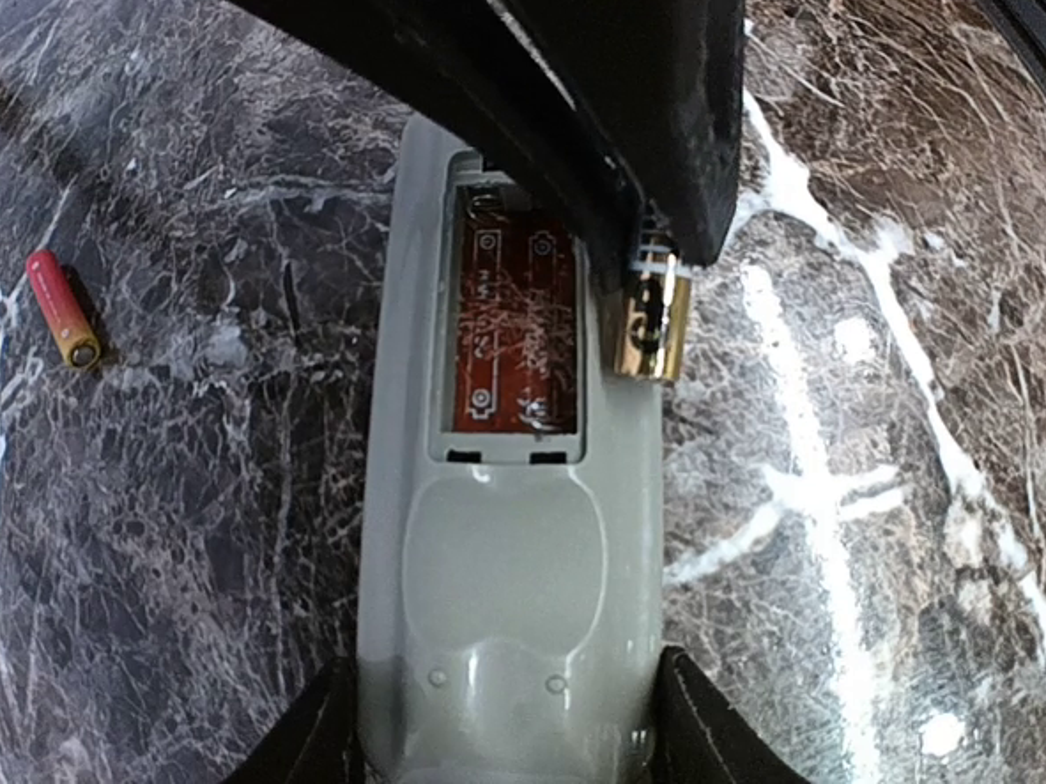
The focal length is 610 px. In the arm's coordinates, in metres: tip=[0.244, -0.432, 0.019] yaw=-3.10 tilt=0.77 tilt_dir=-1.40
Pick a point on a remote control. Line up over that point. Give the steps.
Remote control: at (512, 591)
Going straight down, the gripper lands at: (507, 683)
Offset right in the picture ≈ 0.003 m
Offset up in the picture ≈ 0.017 m
Picture right, in the arm's axes = (cos(yaw), sin(yaw)) = (cos(-3.10), sin(-3.10)) = (-0.999, -0.042)
Picture up, in the arm's axes = (-sin(yaw), cos(yaw)) = (0.042, -0.999)
Move = offset right × picture right + offset up × picture up = 0.003 × (-0.999, -0.042) + 0.017 × (0.042, -0.999) = (-0.002, -0.017) m
New position = tip + move = (0.244, -0.432) + (-0.002, -0.017) = (0.242, -0.449) m
Length of the move = √((-0.002)² + (-0.017)²) = 0.017 m
Lined up already (within 0.02 m)? 0.017 < 0.02, so yes
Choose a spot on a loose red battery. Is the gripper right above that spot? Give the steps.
Loose red battery: at (64, 307)
Going straight down, the gripper lands at: (507, 683)
Offset right in the picture ≈ -0.114 m
Offset up in the picture ≈ 0.078 m
Picture right, in the arm's axes = (cos(yaw), sin(yaw)) = (cos(-3.10), sin(-3.10)) = (-0.999, -0.042)
Picture up, in the arm's axes = (-sin(yaw), cos(yaw)) = (0.042, -0.999)
Move = offset right × picture right + offset up × picture up = -0.114 × (-0.999, -0.042) + 0.078 × (0.042, -0.999) = (0.117, -0.073) m
New position = tip + move = (0.244, -0.432) + (0.117, -0.073) = (0.361, -0.505) m
Length of the move = √(0.117² + (-0.073)²) = 0.138 m
Lined up (within 0.02 m)? 0.138 ≥ 0.02, so no
